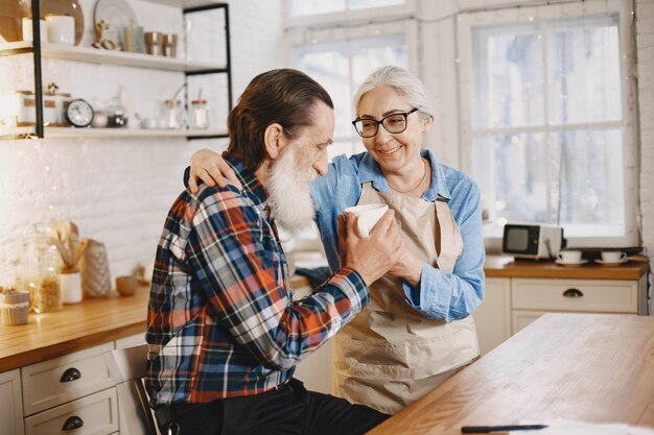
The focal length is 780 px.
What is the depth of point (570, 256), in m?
4.109
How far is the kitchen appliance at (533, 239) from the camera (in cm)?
427.7
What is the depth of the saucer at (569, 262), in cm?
412.7
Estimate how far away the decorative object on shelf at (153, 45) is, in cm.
384.0
